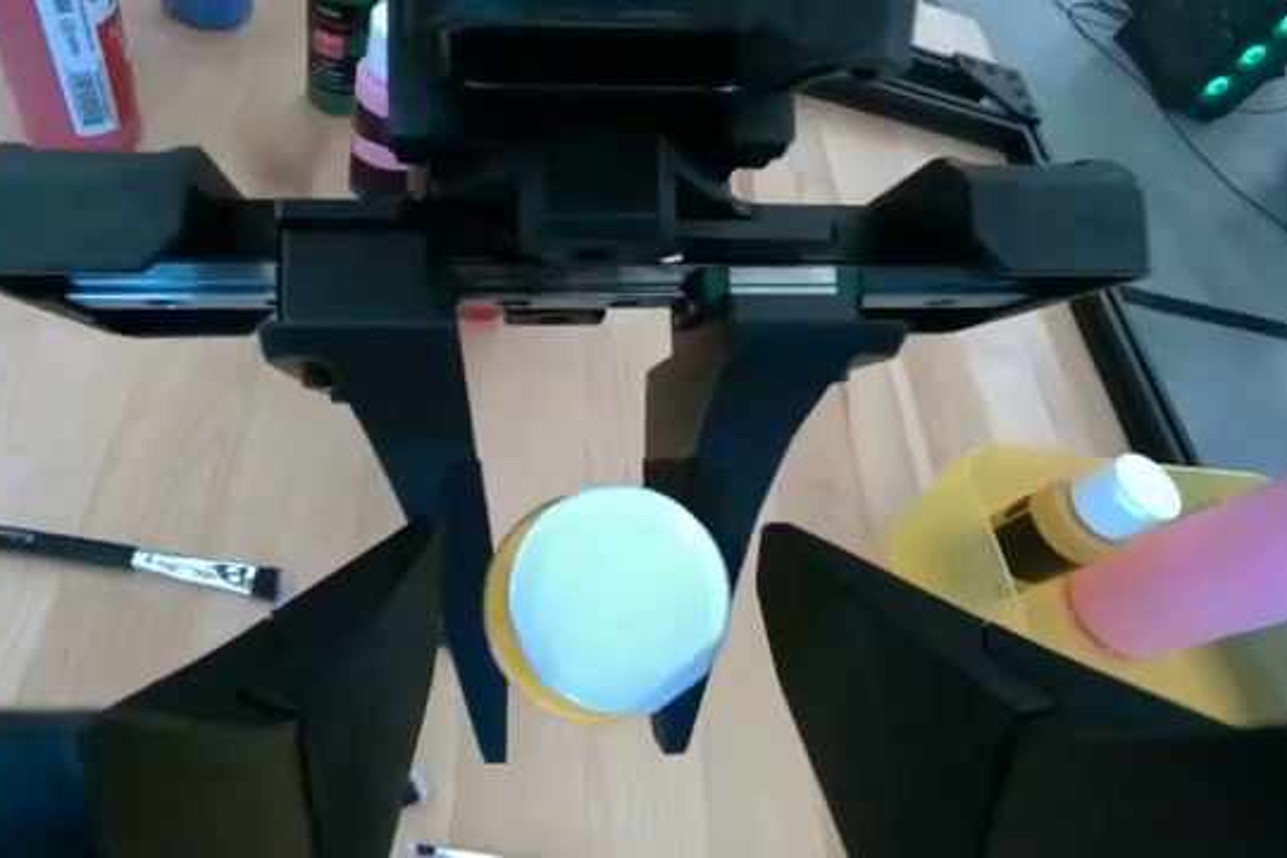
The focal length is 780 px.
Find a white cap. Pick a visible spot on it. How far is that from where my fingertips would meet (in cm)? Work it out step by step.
Where the fingertips would meet: at (612, 555), depth ≈ 10.9 cm
White cap: at (618, 575), depth ≈ 9.4 cm
Forward = object depth - fingertip depth = 9.4 - 10.9 = -1.5 cm
Right of the fingertips ≈ -0.1 cm
Down from the fingertips ≈ 0.0 cm
Straight-line distance = √(forward² + right² + down²) = √((-1.5)² + (-0.1)² + 0.0²) = 1.5 cm
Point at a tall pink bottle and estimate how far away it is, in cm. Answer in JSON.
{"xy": [56, 36], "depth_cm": 30.1}
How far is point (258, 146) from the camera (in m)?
0.39
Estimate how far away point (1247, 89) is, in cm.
273.1
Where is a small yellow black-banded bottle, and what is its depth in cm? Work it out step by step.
Position in the image: (1061, 525)
Edges: (1069, 480), (1105, 552)
Span in the image = √((1105 - 1069)² + (552 - 480)²) = 80 px
Physical span ≈ 3.0 cm
Depth = focal length · physical span / span in the image = 780 · 3.0 / 80 = 29.2 cm
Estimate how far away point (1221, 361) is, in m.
2.07
